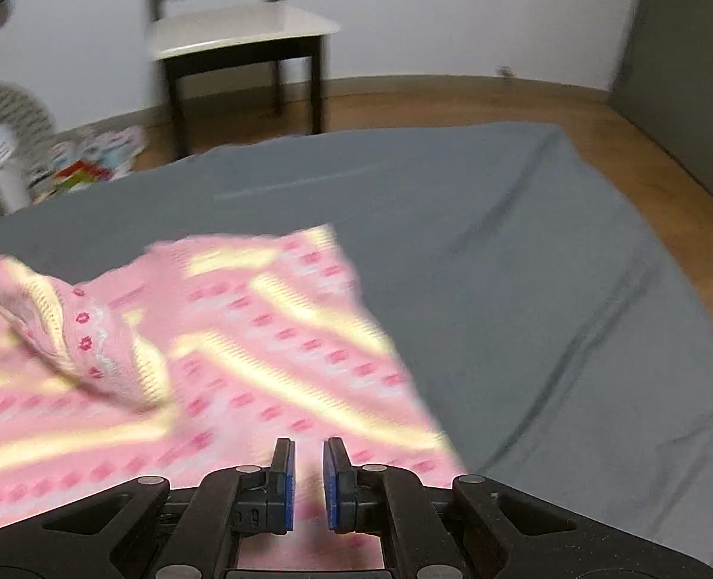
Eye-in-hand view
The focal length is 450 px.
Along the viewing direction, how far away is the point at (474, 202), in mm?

386

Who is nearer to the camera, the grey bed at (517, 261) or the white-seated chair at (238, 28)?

grey bed

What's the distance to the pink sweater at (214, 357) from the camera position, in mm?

248

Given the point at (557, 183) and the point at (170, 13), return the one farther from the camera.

point at (170, 13)

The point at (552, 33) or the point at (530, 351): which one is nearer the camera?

point at (530, 351)

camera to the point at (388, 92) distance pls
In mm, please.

1605

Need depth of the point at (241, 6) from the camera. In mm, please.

1121

